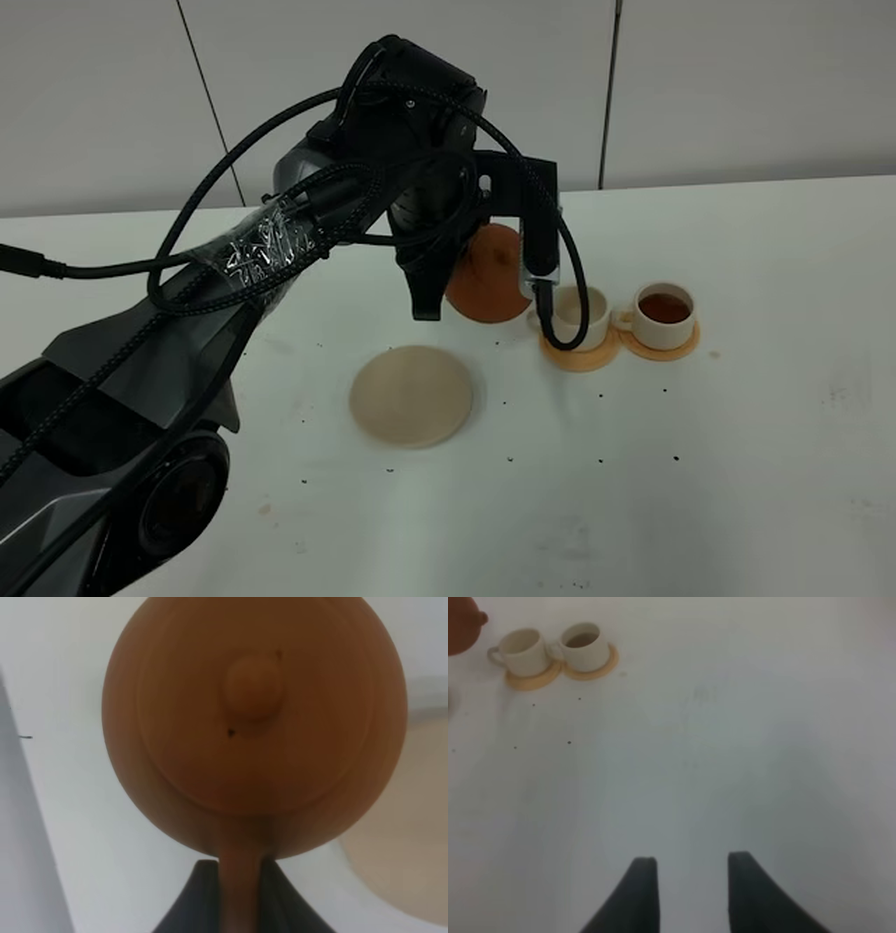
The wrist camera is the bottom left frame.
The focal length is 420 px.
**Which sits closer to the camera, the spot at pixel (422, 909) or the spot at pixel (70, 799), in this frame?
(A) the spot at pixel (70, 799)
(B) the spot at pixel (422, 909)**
(B) the spot at pixel (422, 909)

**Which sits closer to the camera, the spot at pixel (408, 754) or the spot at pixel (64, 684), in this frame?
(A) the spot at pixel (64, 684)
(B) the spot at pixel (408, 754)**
(B) the spot at pixel (408, 754)

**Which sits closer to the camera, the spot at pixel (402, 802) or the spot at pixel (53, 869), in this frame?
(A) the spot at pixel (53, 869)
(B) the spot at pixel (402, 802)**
(B) the spot at pixel (402, 802)

